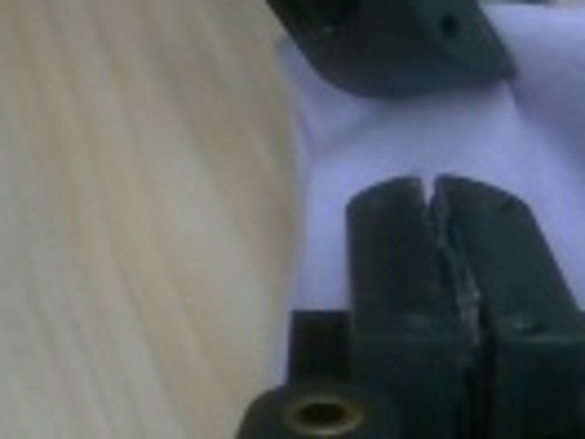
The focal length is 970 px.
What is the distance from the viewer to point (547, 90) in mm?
114

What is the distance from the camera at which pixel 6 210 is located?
0.147 m

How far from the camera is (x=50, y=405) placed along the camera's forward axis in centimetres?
13.5

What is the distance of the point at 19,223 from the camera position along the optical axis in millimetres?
146

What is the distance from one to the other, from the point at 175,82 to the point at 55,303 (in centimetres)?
3.9

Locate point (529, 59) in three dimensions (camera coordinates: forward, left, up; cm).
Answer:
(11.3, -2.8, 1.9)

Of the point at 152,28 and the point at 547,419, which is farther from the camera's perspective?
the point at 152,28

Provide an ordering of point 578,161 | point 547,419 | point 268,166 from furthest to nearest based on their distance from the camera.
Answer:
point 268,166 > point 578,161 > point 547,419

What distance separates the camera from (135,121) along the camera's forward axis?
0.151 meters

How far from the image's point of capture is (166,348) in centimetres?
13.7

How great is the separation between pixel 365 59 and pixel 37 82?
65 mm

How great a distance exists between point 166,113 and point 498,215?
3.06 inches

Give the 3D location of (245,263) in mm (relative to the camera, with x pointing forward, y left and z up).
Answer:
(140, 7, -6)

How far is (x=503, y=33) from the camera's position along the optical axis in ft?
0.372

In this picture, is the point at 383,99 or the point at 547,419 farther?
the point at 383,99

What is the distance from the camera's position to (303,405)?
6.6cm

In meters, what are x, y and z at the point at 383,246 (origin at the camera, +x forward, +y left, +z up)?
(0.082, -0.008, -0.002)

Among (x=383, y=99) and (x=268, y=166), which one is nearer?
(x=383, y=99)

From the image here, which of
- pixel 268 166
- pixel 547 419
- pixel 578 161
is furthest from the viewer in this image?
pixel 268 166

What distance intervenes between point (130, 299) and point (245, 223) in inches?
0.78

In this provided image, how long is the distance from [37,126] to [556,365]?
10.6 centimetres

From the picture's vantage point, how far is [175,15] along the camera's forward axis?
6.20 inches
